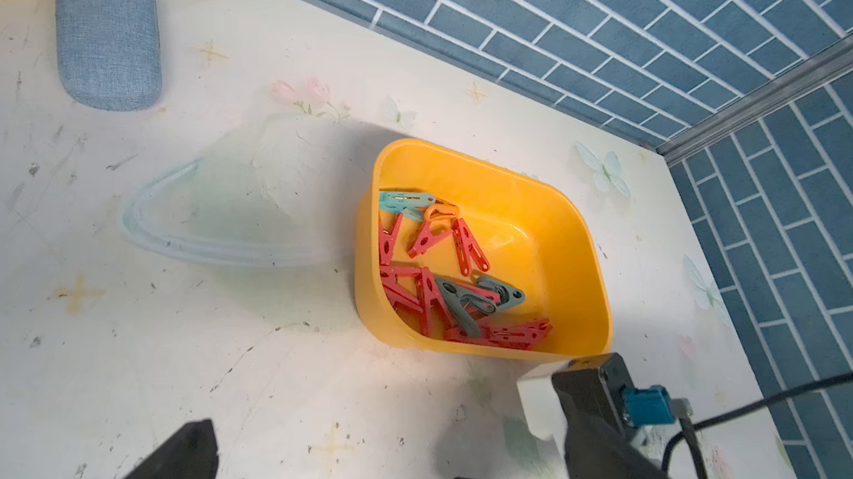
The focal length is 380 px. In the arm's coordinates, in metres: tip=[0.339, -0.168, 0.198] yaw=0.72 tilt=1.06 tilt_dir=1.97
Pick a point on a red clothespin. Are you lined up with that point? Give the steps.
Red clothespin: at (467, 245)
Going straight down, the gripper lands at: (249, 431)
Gap right in the picture ≈ 0.179 m
Gap up in the picture ≈ 0.150 m
Picture right, in the arm's axes = (cos(yaw), sin(yaw)) = (cos(0.72), sin(0.72)) = (0.752, 0.659)
Picture up, in the arm's axes = (-sin(yaw), cos(yaw)) = (-0.659, 0.752)
Move = gap right × picture right + gap up × picture up = 0.179 × (0.752, 0.659) + 0.150 × (-0.659, 0.752) = (0.036, 0.231) m
New position = tip + move = (0.339, -0.168) + (0.036, 0.231) = (0.375, 0.063) m
Length of the move = √(0.036² + 0.231²) = 0.234 m
Lined up (within 0.02 m)? 0.234 ≥ 0.02, so no
